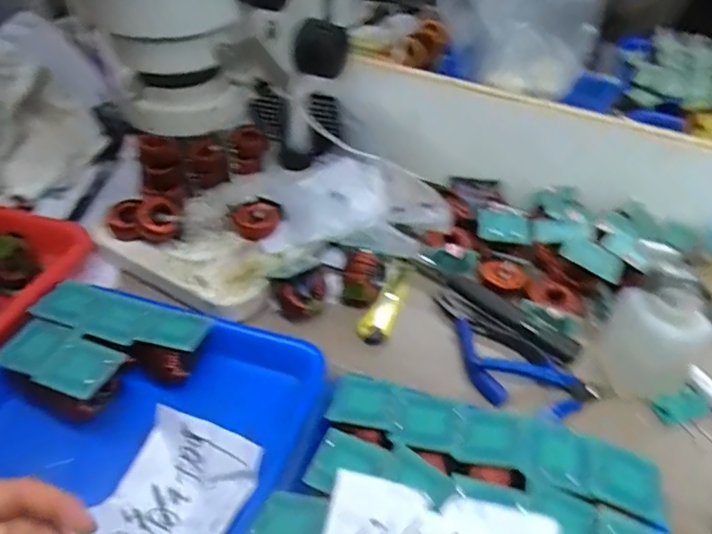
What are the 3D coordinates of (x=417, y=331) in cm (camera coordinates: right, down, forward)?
(5.9, 6.2, 54.0)

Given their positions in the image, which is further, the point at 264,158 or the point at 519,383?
the point at 264,158

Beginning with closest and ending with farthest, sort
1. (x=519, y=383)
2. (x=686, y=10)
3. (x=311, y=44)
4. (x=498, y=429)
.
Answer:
(x=498, y=429) < (x=519, y=383) < (x=311, y=44) < (x=686, y=10)

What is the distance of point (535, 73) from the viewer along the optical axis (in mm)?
792

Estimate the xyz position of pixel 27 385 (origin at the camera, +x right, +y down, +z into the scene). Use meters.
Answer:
(-0.249, 0.090, 0.425)

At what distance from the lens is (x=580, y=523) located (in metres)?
0.34

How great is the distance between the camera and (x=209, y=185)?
2.124ft

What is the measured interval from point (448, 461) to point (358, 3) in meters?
0.62

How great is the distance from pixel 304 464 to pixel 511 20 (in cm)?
63.6

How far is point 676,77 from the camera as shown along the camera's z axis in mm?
867

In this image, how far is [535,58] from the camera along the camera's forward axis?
783mm

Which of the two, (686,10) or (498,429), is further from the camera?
(686,10)

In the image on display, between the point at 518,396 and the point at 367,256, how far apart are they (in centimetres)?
18.3

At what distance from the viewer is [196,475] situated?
1.314ft

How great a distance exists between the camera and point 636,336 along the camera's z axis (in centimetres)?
44.5

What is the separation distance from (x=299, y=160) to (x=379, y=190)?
13.4 centimetres

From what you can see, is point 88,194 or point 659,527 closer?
point 659,527

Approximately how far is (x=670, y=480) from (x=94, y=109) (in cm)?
73.0

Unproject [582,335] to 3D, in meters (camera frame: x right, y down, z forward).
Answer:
(0.205, 0.062, 0.510)

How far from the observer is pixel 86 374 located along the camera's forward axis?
413 millimetres

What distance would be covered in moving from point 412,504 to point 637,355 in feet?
0.76

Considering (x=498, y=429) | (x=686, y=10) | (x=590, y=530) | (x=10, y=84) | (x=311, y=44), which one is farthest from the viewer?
(x=686, y=10)

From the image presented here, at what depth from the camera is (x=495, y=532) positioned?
1.073 feet
